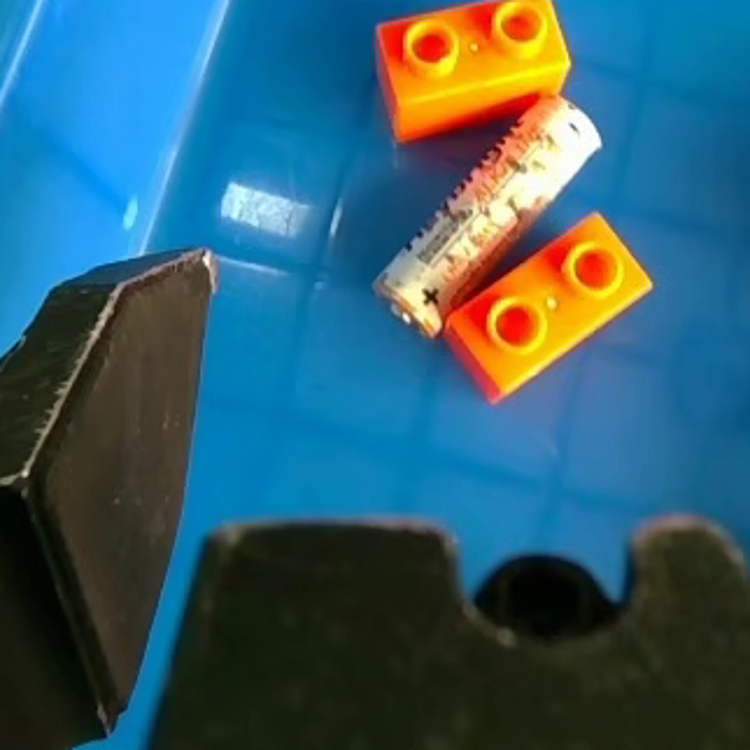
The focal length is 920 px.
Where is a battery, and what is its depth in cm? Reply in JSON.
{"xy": [525, 171], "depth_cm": 14.9}
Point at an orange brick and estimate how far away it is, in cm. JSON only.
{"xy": [581, 280], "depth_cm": 14.3}
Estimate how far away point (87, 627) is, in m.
0.07
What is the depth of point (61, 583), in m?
0.06
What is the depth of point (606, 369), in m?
0.15
